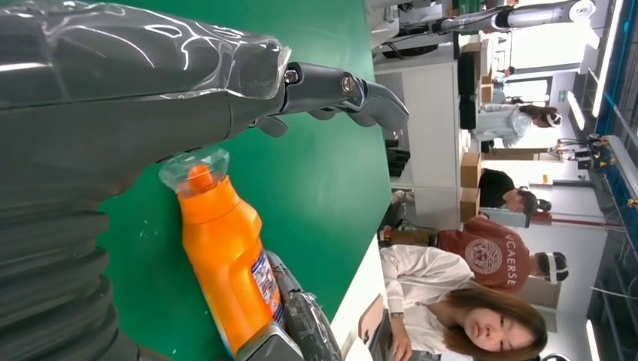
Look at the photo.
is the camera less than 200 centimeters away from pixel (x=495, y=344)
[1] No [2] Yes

[2]

